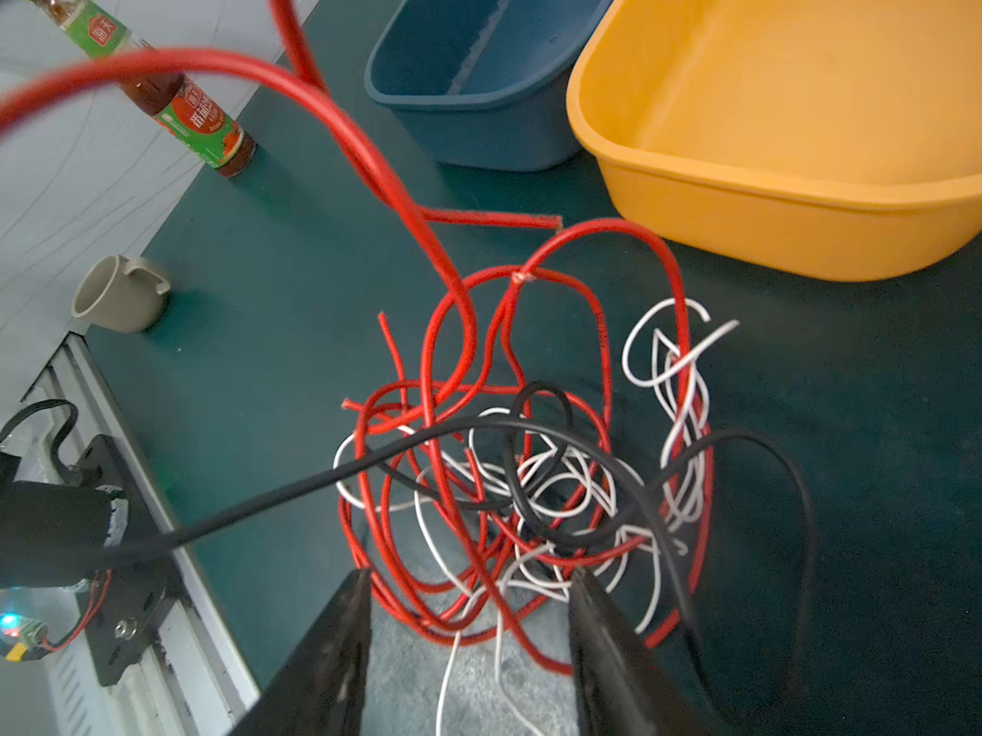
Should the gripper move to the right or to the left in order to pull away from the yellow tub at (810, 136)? left
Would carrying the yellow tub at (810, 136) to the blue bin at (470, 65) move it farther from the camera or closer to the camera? farther
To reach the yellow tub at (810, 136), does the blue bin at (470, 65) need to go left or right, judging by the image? right
